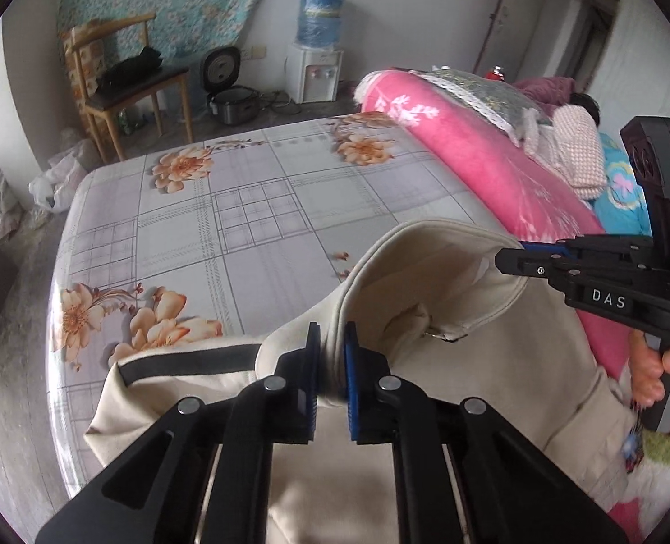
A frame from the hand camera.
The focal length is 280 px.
How far off is pixel (250, 181) from whoever took this picture (millimeters)?

328

How far off is pixel (244, 79) from whoever took this picture (millimeters)?

1363

How far off is pixel (261, 302) from whoever took this picture (millimeters)?

241

How far off is pixel (141, 149) from whoever took this picture (millimeters)?

1058

How far off is pixel (129, 278) from whoever took this picture (millimeters)?

229

How far off is pixel (410, 56) from whoever took this picture (millimeters)?

1554

quick q: pixel (519, 69) under 4000 mm from the cam? Answer yes or no.

Yes

How far apart, point to point, are pixel (129, 278) and pixel (519, 69) (millimeters)?

3258

